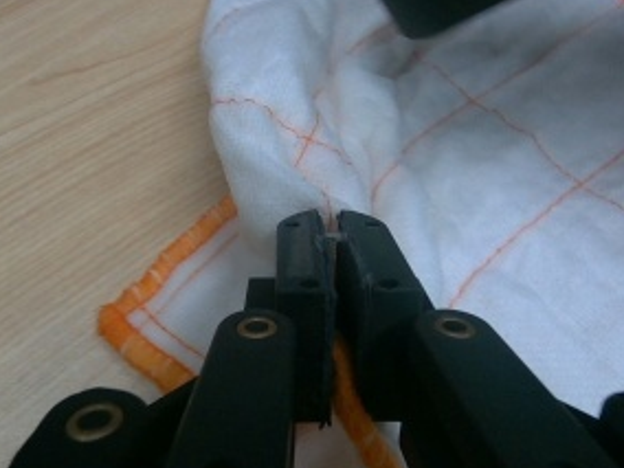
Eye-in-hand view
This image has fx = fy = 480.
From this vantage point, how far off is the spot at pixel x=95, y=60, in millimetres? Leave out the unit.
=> 165
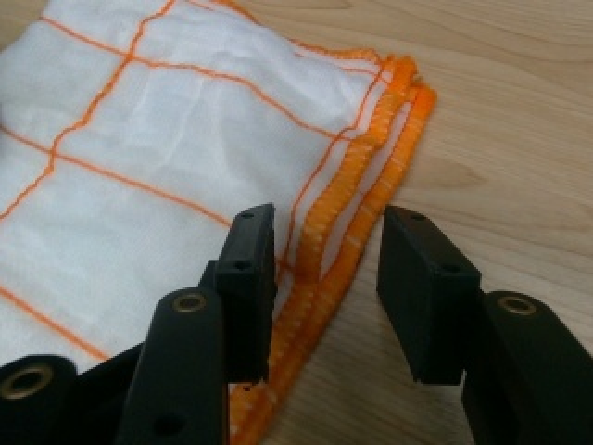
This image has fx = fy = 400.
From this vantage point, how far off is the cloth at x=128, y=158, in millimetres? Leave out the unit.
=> 133
